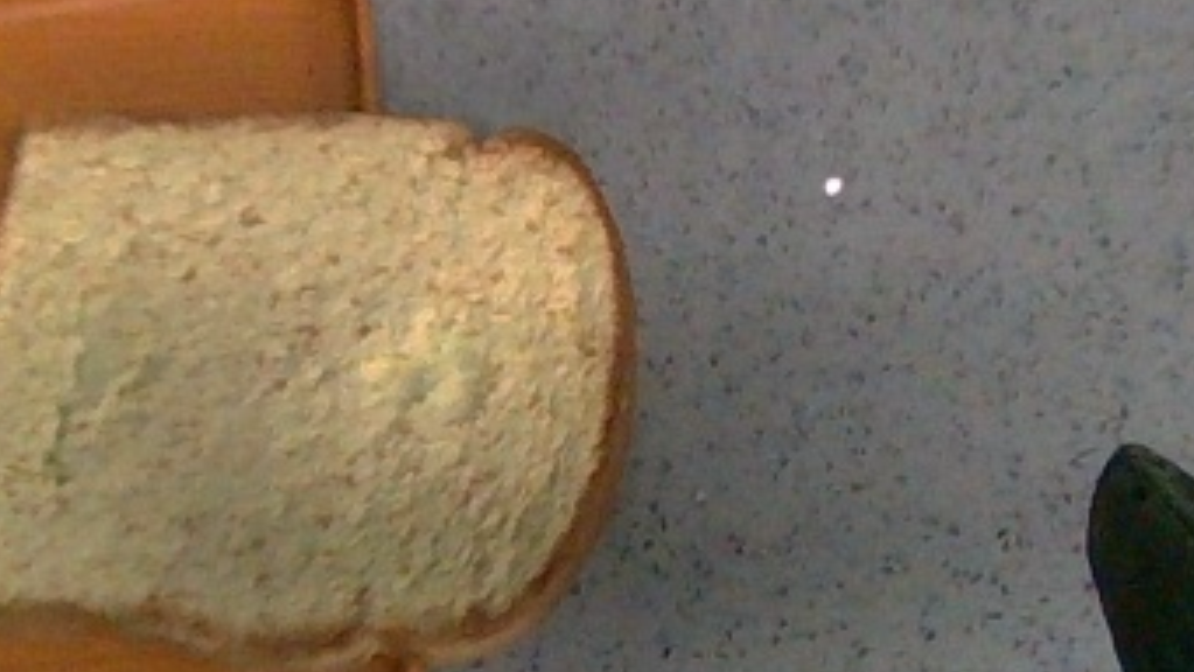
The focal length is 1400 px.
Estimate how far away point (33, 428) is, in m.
0.276
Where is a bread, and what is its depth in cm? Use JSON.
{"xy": [295, 379], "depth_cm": 26.5}
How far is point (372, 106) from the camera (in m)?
0.316
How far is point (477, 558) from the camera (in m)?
0.239
